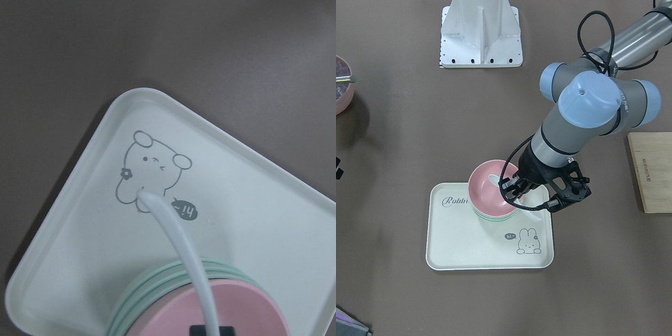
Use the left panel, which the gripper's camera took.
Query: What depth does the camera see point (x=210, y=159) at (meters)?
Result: 0.312m
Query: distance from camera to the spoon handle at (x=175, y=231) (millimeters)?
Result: 302mm
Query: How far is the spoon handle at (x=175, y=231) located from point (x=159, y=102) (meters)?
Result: 0.119m
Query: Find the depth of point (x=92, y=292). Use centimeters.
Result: 28.6cm
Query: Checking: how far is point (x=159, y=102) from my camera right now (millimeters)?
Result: 295mm
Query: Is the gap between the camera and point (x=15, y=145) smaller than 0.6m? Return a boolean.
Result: True
